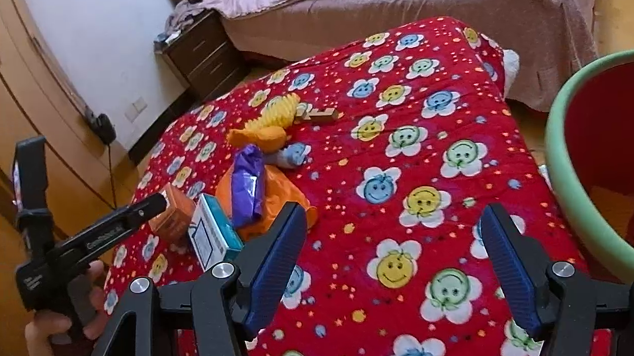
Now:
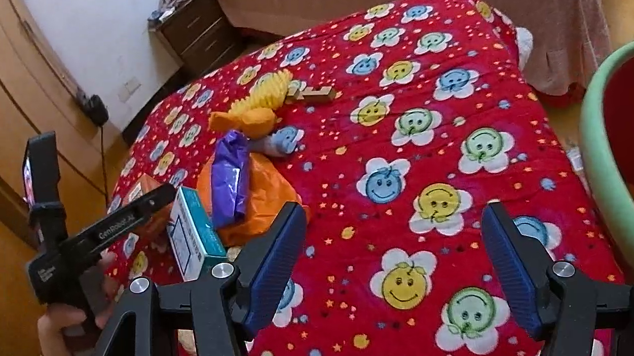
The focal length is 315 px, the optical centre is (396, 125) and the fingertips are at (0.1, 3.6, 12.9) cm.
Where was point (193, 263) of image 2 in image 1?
[215, 257]
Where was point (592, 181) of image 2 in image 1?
[555, 181]
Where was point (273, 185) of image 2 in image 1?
[285, 191]
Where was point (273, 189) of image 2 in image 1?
[285, 194]
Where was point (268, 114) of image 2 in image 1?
[280, 131]
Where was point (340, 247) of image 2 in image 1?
[342, 240]
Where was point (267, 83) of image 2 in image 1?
[277, 105]
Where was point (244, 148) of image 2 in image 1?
[260, 160]
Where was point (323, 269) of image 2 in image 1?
[328, 258]
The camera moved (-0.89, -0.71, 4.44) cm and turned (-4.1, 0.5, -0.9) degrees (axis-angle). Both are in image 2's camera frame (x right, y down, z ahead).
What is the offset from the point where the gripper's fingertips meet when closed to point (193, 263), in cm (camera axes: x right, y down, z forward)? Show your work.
Match in image 1: (215, 257)
Lens distortion: too large to triangulate
Estimated depth ≈ 17.4 cm
Right of the camera ≈ -14.5 cm
Down from the camera ≈ 9.8 cm
Offset = (right, down, depth) − fingertips = (-14.5, 9.8, 17.4) − (0.1, 3.6, 12.9) = (-14.6, 6.2, 4.5) cm
Would the fingertips close on that exact spot? no
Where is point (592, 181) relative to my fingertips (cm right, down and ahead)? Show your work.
Match in image 1: (555, 181)
Lens distortion: too large to triangulate
Estimated depth ≈ 15.8 cm
Right of the camera ≈ 11.6 cm
Down from the camera ≈ 3.3 cm
Offset = (right, down, depth) − fingertips = (11.6, 3.3, 15.8) − (0.1, 3.6, 12.9) = (11.5, -0.3, 2.9) cm
Would the fingertips close on that exact spot? no
